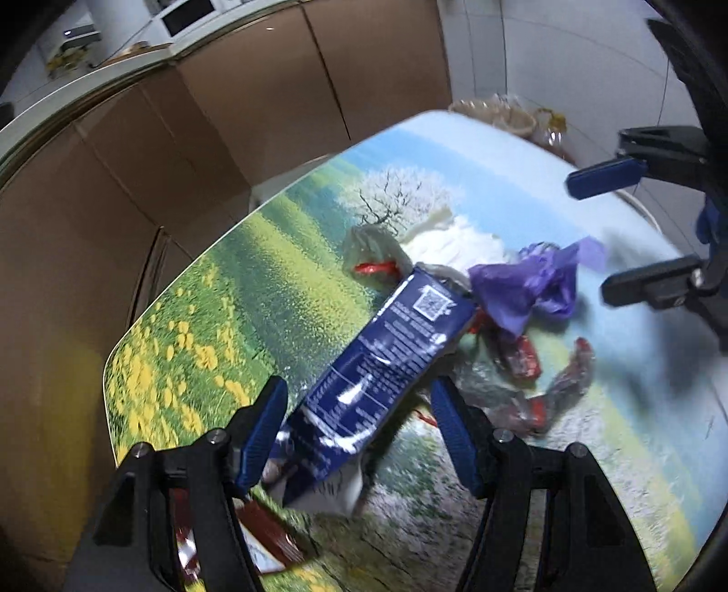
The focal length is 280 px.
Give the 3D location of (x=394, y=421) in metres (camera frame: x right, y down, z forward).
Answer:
(0.020, 0.065, 0.149)

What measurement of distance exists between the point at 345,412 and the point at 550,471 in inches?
3.47

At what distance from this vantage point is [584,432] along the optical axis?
112 millimetres

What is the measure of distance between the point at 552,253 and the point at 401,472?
0.146 metres

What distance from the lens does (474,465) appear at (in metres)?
0.065

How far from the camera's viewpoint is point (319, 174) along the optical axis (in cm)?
28.2

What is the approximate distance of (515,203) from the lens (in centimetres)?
20.2

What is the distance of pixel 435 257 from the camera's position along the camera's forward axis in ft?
0.588

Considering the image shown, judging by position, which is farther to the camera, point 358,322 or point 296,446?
point 358,322

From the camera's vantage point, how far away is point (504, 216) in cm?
19.8

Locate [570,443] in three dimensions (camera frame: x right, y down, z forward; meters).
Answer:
(0.122, 0.079, 0.113)

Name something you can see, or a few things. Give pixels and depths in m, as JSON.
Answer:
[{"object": "dark blue carton", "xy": [386, 354], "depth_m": 0.121}, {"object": "table", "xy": [282, 273], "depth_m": 0.224}]

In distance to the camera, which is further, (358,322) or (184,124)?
(184,124)

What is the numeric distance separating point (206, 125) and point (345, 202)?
863mm

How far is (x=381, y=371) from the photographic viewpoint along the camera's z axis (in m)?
0.121

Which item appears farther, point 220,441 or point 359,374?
point 359,374

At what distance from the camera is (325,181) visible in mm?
272

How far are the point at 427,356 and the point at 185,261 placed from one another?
56.6cm
